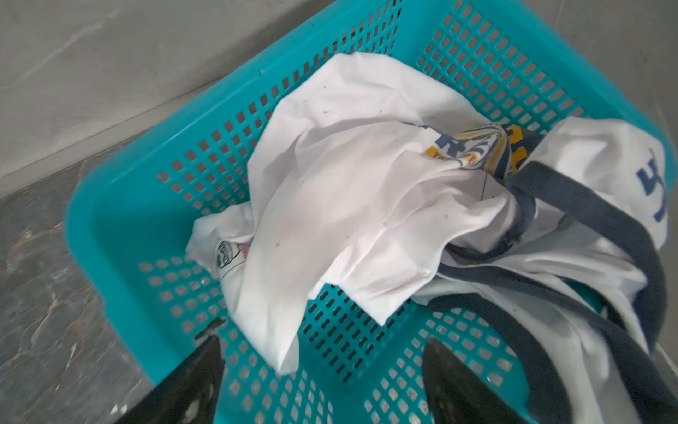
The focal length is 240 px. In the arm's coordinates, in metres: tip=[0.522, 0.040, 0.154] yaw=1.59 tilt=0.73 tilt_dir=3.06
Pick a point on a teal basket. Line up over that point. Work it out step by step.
Teal basket: at (483, 46)
Going straight down, the gripper lands at: (311, 307)
Offset right in the image ~ 0.154 m
Offset up in the image ~ 0.215 m
Image right, in the arm's axes = (cos(yaw), sin(yaw)) = (cos(1.59), sin(1.59)) = (-0.019, 1.000)
Image up, in the arm's axes = (-sin(yaw), cos(yaw)) = (-1.000, -0.019)
Move = offset right * image right + offset up * image up = 0.154 * (-0.019, 1.000) + 0.215 * (-1.000, -0.019) = (-0.218, 0.150) m
New position = tip + move = (0.522, 0.040) + (-0.218, 0.150) = (0.304, 0.190) m
Length of the move = sqrt((-0.218)**2 + 0.150**2) = 0.265 m
Lined up before moving (within 0.02 m)? 0.265 >= 0.02, so no
